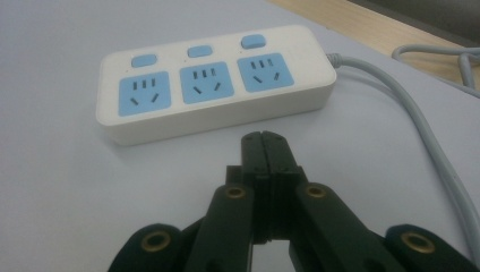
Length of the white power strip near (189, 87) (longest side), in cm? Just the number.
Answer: 16.5
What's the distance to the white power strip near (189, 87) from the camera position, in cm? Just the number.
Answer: 16.9
